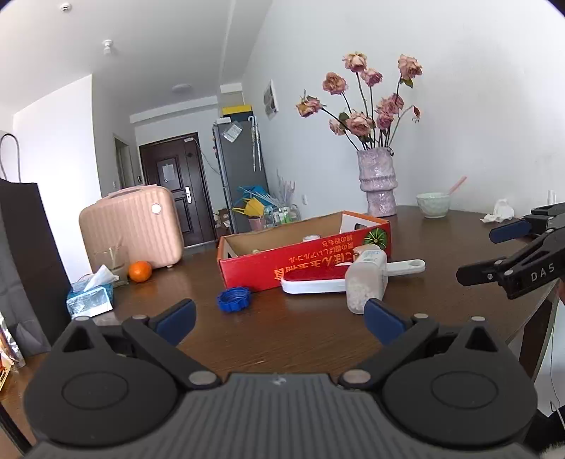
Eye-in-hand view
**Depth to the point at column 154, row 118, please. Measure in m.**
4.21 m

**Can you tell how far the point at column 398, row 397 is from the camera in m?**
0.05 m

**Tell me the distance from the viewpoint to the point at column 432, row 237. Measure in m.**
0.56 m

